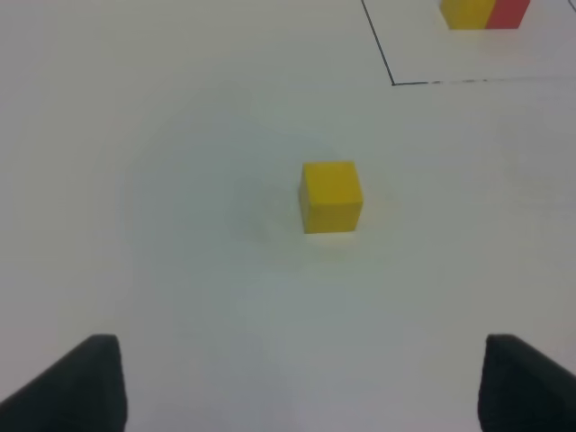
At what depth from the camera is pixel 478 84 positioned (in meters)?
0.486

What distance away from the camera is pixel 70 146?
435 mm

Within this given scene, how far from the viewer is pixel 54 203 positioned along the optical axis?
40.2cm

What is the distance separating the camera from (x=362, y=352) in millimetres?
341

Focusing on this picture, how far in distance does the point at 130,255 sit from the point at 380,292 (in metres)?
0.172

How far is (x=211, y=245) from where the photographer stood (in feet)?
1.261

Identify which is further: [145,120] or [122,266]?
[145,120]

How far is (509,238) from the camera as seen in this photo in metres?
0.394

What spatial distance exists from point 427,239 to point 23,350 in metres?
0.274

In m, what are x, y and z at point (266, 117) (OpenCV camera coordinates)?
(-0.017, -0.080, 0.458)

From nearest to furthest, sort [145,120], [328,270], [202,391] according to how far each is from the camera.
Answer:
[202,391] < [328,270] < [145,120]

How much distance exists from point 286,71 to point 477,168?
185 mm

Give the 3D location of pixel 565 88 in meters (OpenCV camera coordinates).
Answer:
(0.244, -0.109, 0.484)

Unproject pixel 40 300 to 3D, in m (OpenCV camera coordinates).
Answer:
(-0.159, 0.056, 0.357)

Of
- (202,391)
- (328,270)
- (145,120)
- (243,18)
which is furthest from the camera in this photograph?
(243,18)

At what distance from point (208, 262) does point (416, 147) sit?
0.631 feet

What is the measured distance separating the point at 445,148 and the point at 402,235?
0.094m

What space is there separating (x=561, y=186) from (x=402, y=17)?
229mm

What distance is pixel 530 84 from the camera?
1.599 feet

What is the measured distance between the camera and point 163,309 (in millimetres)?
355

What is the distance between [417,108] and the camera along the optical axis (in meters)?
0.468

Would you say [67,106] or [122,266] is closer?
[122,266]

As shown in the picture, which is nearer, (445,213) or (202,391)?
(202,391)
